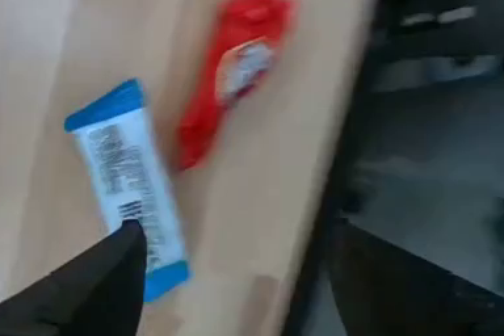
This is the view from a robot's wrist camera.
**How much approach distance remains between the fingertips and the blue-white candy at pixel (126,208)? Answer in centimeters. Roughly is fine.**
~7 centimeters

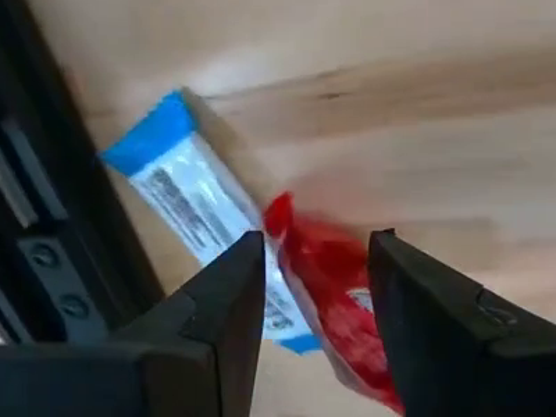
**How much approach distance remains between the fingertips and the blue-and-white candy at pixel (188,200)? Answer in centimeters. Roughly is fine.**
~3 centimeters

